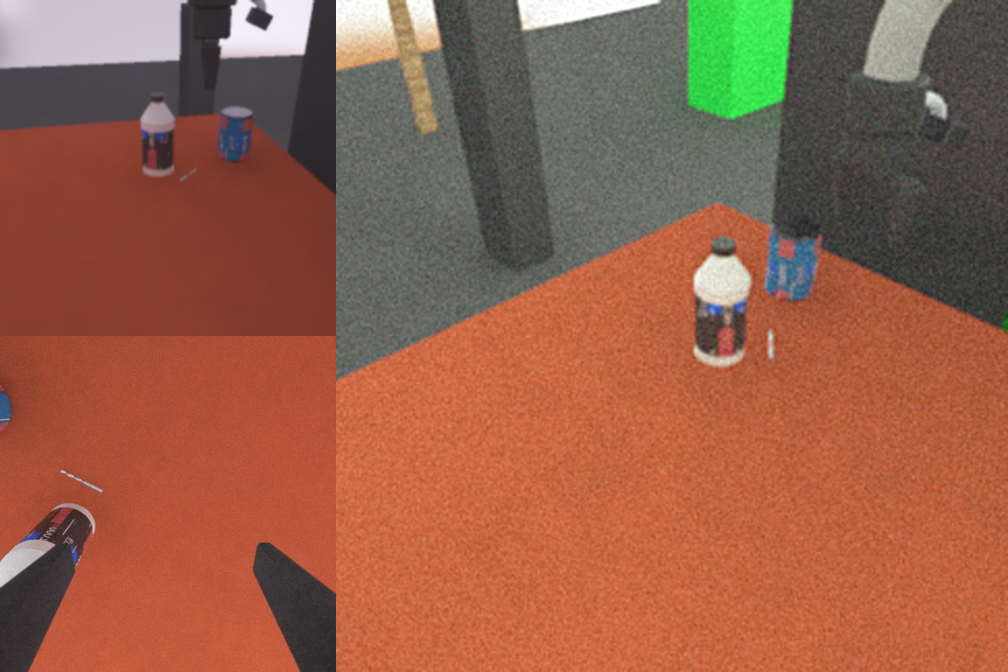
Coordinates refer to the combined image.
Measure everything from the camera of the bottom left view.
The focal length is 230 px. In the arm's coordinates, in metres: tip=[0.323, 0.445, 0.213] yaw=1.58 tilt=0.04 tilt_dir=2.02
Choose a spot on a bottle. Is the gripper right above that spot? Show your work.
Bottle: at (48, 534)
Where the gripper would land: (157, 457)
Gap right in the image ≈ -0.124 m
Gap up in the image ≈ -0.068 m
Image right, in the arm's axes = (cos(yaw), sin(yaw)) = (cos(1.58), sin(1.58)) = (-0.009, 1.000)
Image up, in the arm's axes = (-sin(yaw), cos(yaw)) = (-1.000, -0.009)
Move = gap right × image right + gap up × image up = -0.124 × (-0.009, 1.000) + (-0.068) × (-1.000, -0.009) = (0.069, -0.123) m
Target = tip + move = (0.323, 0.445) + (0.069, -0.123) = (0.392, 0.322) m
Distance to move = √(0.069² + (-0.123)²) = 0.141 m
Lined up (within 0.02 m)? 0.141 ≥ 0.02, so no
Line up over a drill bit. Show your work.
Drill bit: at (83, 482)
Where the gripper would land: (157, 457)
Gap right in the image ≈ -0.105 m
Gap up in the image ≈ -0.034 m
Image right, in the arm's axes = (cos(yaw), sin(yaw)) = (cos(1.58), sin(1.58)) = (-0.009, 1.000)
Image up, in the arm's axes = (-sin(yaw), cos(yaw)) = (-1.000, -0.009)
Move = gap right × image right + gap up × image up = -0.105 × (-0.009, 1.000) + (-0.034) × (-1.000, -0.009) = (0.035, -0.105) m
Target = tip + move = (0.323, 0.445) + (0.035, -0.105) = (0.358, 0.340) m
Distance to move = √(0.035² + (-0.105)²) = 0.111 m
Lined up to begin with (within 0.02 m)? 0.111 ≥ 0.02, so no
